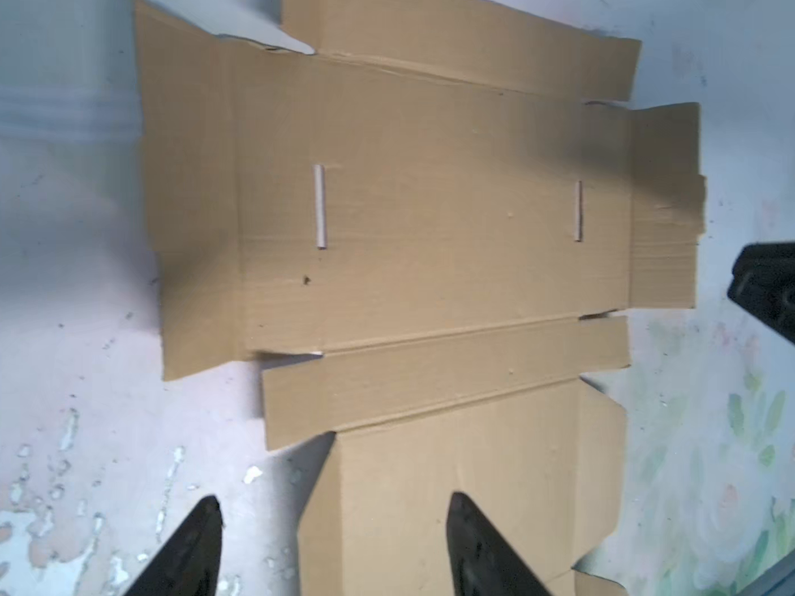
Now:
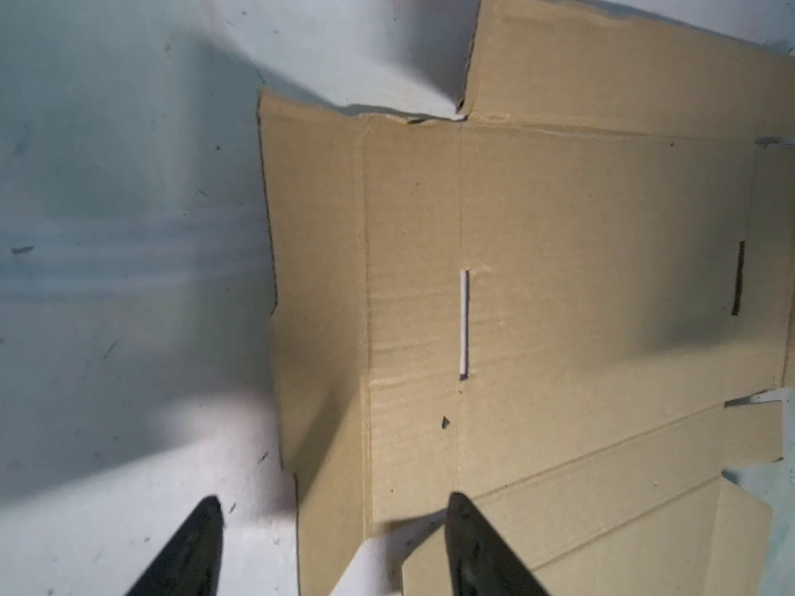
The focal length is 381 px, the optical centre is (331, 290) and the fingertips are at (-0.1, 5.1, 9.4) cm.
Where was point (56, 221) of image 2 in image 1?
[4, 85]
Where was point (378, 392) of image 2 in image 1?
[247, 244]
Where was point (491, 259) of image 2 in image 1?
[341, 159]
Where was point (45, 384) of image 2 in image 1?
out of view
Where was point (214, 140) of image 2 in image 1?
[118, 46]
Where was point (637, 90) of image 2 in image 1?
[458, 46]
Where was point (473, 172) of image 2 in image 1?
[322, 92]
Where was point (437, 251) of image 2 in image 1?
[293, 146]
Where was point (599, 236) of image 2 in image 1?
[439, 156]
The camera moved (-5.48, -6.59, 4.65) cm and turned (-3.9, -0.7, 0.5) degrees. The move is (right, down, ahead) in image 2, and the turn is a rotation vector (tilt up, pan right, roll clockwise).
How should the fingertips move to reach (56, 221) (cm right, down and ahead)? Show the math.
Match in image 1: (4, 85)
Lens distortion: small, but non-square pixels can throw off triangulation
Depth ≈ 9.5 cm
Right of the camera = (x − centre x) × depth / focal length = (56 − 331) × 9.5 / 381 = -6.9 cm
Down from the camera = (y − centre y) × depth / focal length = (221 − 290) × 9.5 / 381 = -1.7 cm
Offset = (right, down, depth) − fingertips = (-6.9, -1.7, 9.5) − (-0.1, 5.1, 9.4) = (-6.8, -6.8, 0.1) cm
Between the fingers? no
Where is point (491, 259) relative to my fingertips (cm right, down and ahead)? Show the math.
Match in image 1: (341, 159)
Lens distortion: small
Without the rotation = (341, 159) rotated by (3.9, 0.7, -0.5) degrees = (345, 129)
Disparity in x = 345 − 491 = -146 px
Pixels from centre = 345 − 331 = 14 px
Depth = (focal length × move right − pixels from centre × move ahead) / disparity = (381 × (-5.48) − 14 × 4.65) / (-146) = (-2087.88 − 65.1) / (-146) = -2152.98 / (-146) = 14.7 cm
Right of the camera = (x − centre x) × depth / focal length = (491 − 331) × 14.7 / 381 = 6.2 cm
Down from the camera = (y − centre y) × depth / focal length = (259 − 290) × 14.7 / 381 = -1.2 cm
Offset = (right, down, depth) − fingertips = (6.2, -1.2, 14.7) − (-0.1, 5.1, 9.4) = (6.3, -6.3, 5.3) cm
Between the fingers? no
